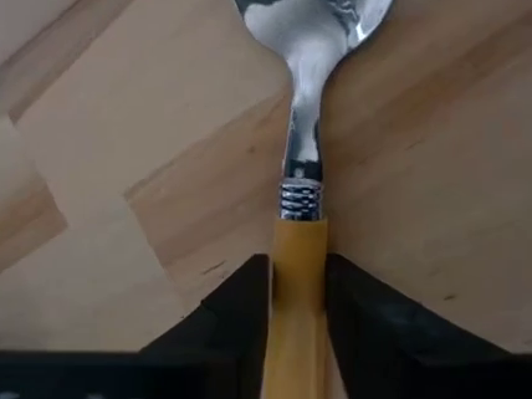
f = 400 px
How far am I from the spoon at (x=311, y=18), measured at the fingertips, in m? roughly 0.065 m
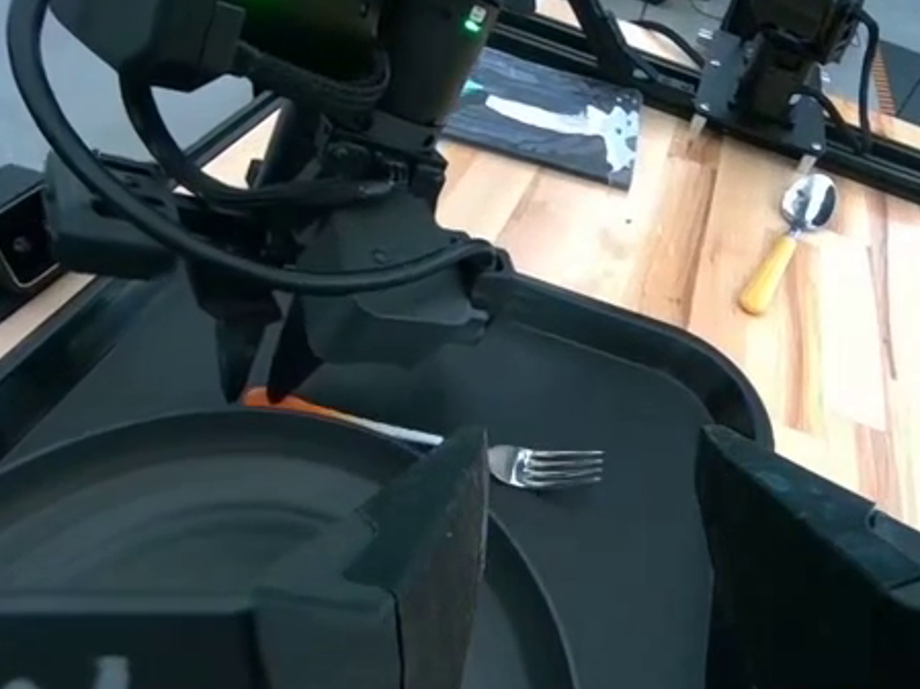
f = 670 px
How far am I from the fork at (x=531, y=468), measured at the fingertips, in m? roughly 0.225 m
